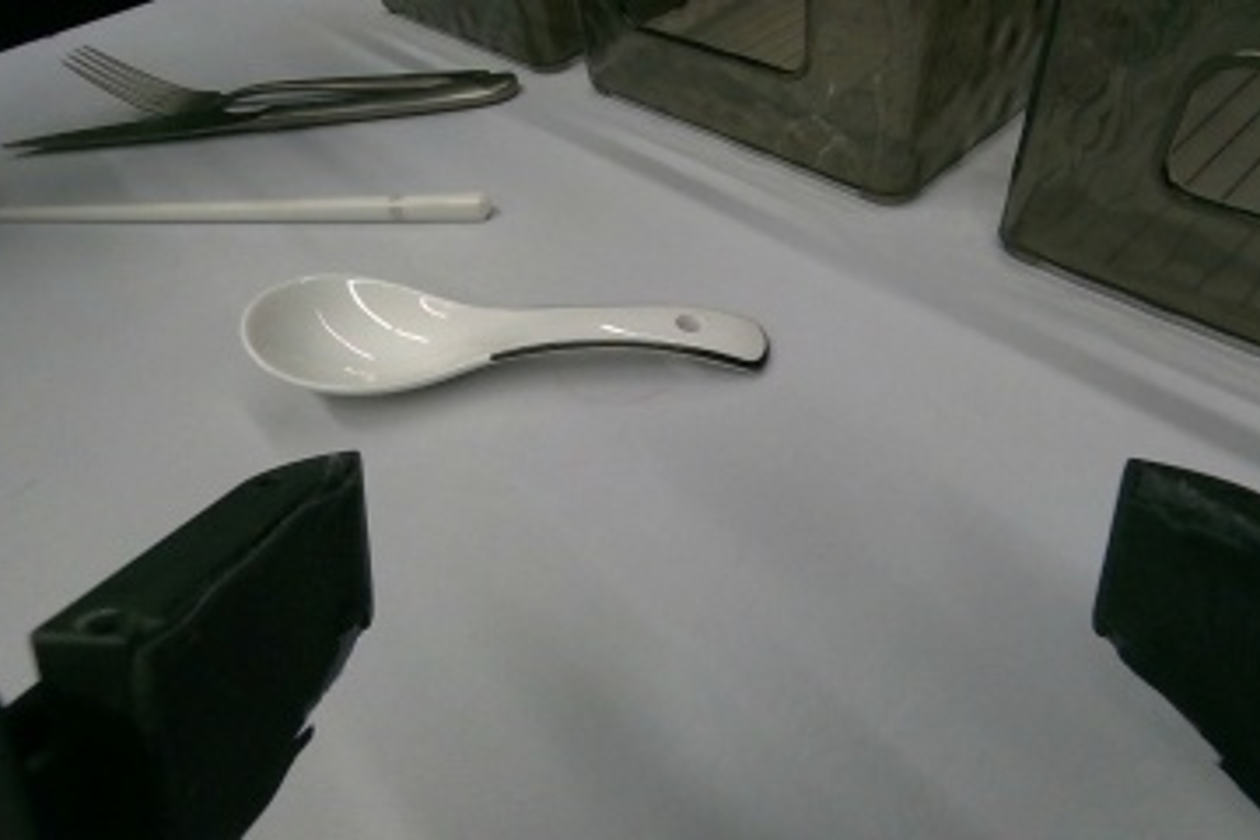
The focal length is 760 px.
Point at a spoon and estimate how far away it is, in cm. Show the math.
Location: (348, 334)
Endpoints: (243, 334), (764, 334)
Apparent span = 764 - 243 = 521 px
True span ≈ 13.3 cm
Distance from the camera = focal length × true span / apparent span = 760 × 13.3 / 521 = 19.4 cm
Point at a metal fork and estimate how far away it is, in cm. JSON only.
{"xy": [173, 99], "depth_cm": 35.1}
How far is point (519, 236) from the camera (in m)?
0.243
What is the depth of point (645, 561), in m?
0.158
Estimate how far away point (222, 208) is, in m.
0.281
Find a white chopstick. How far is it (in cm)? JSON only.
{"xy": [449, 204], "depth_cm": 25.5}
